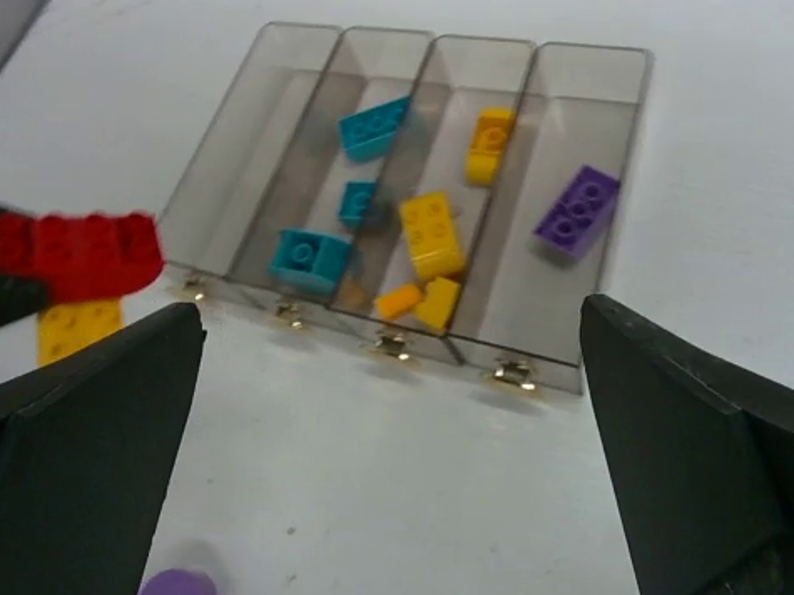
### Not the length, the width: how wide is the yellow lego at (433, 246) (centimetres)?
Roughly 3.2 centimetres

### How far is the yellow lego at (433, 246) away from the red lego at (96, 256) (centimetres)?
Roughly 22.2 centimetres

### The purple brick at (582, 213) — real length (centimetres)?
Roughly 6.0 centimetres

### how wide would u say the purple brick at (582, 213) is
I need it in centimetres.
Roughly 3.6 centimetres

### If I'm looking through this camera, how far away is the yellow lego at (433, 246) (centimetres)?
Roughly 43.4 centimetres

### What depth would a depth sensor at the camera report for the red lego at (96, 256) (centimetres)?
Roughly 26.2 centimetres

